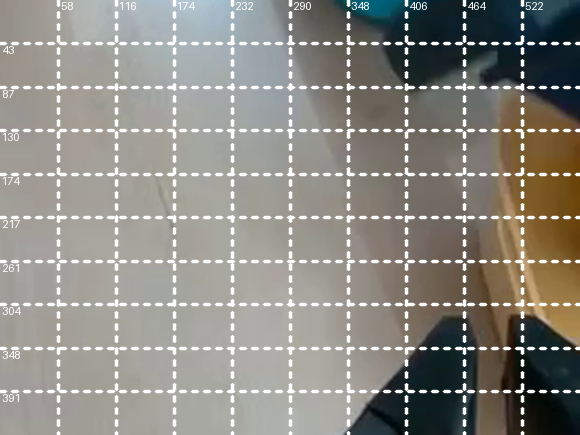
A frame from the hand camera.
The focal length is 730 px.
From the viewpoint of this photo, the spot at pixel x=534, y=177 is 29 centimeters away.
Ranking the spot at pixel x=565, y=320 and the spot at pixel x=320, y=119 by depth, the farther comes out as the spot at pixel x=320, y=119.
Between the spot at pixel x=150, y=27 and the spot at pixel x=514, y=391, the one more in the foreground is the spot at pixel x=514, y=391.
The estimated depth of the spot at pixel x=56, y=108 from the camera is 34 centimeters.
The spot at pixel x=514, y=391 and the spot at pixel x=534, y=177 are 21 centimeters apart.
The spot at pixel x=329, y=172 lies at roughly 32 centimeters from the camera.
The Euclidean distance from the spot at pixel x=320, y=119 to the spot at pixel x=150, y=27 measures 9 centimeters.
